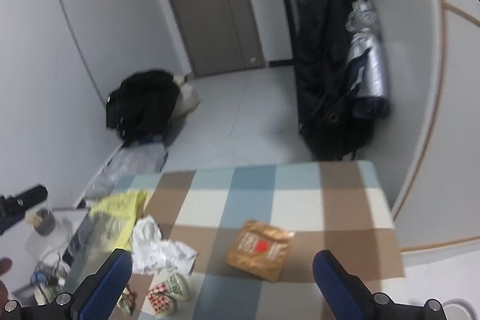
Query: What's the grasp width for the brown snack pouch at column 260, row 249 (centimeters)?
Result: 6.0
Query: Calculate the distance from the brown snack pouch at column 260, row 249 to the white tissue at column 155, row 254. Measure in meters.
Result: 0.114
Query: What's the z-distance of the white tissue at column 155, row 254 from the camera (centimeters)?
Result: 22.4
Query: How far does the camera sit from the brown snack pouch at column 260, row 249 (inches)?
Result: 9.0
